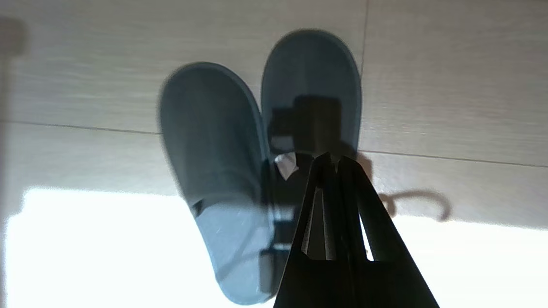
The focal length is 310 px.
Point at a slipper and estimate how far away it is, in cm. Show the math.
Position in the image: (210, 116)
Edges: (195, 63), (255, 303)
Size in pixels = sqrt((255 - 195)^2 + (303 - 63)^2) = 247 px
Real size: about 27.5 cm
Distance from the camera = focal length * real size / size in pixels = 310 * 27.5 / 247 = 34.5 cm
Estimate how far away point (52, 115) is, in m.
0.354
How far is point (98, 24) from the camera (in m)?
0.352
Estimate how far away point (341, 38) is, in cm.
35.6
